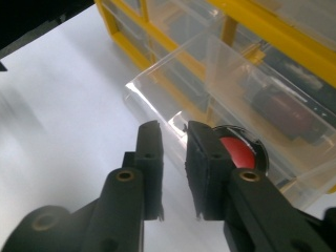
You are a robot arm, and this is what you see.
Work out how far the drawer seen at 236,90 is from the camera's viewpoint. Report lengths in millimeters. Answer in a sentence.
The camera sees the drawer seen at 236,90 at a depth of 213mm.
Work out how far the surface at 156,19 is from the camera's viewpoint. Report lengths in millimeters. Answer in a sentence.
The camera sees the surface at 156,19 at a depth of 264mm.
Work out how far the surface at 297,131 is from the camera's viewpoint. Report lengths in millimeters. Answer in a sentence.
The camera sees the surface at 297,131 at a depth of 184mm.
